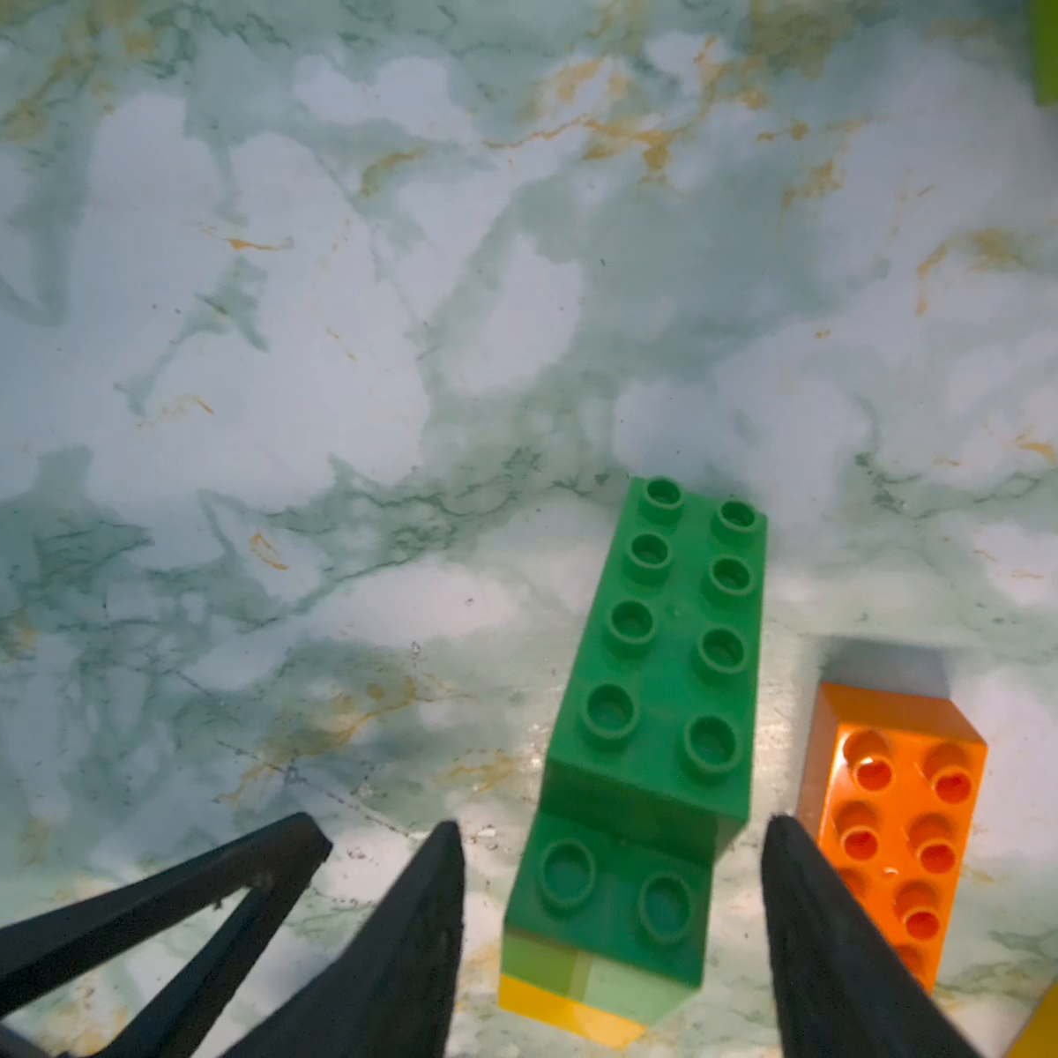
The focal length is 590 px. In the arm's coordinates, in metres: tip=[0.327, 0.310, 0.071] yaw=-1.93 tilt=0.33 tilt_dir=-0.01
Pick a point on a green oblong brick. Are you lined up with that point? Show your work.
Green oblong brick: pixel (671, 659)
Spot straight below the gripper: (601, 855)
Gap right in the image ~ 0.010 m
Gap up in the image ~ 0.027 m
Image right, in the arm's axes = (cos(yaw), sin(yaw)) = (cos(-1.93), sin(-1.93)) = (-0.352, -0.936)
Image up, in the arm's axes = (-sin(yaw), cos(yaw)) = (0.936, -0.352)
Move = gap right * image right + gap up * image up = 0.010 * (-0.352, -0.936) + 0.027 * (0.936, -0.352) = (0.022, -0.019) m
Goal = tip + move = (0.327, 0.310) + (0.022, -0.019) = (0.349, 0.291) m
Distance to move = sqrt(0.022**2 + (-0.019)**2) = 0.029 m
Lined up (within 0.02 m)? 0.029 >= 0.02, so no
